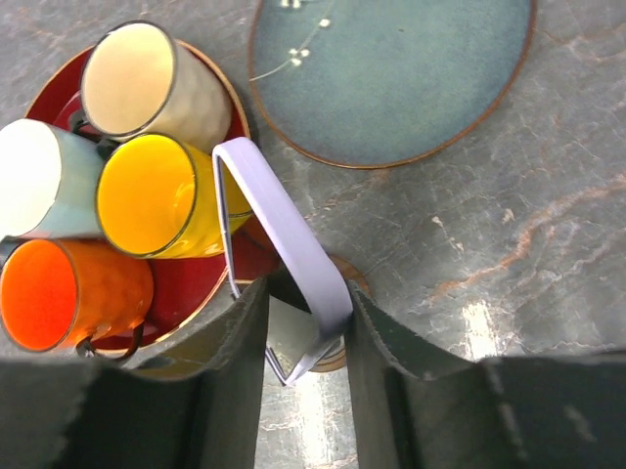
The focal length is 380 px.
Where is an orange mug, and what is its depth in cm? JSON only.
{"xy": [70, 293], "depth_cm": 28.6}
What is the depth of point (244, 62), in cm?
35.0
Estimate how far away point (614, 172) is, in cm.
24.9
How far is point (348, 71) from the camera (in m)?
0.306
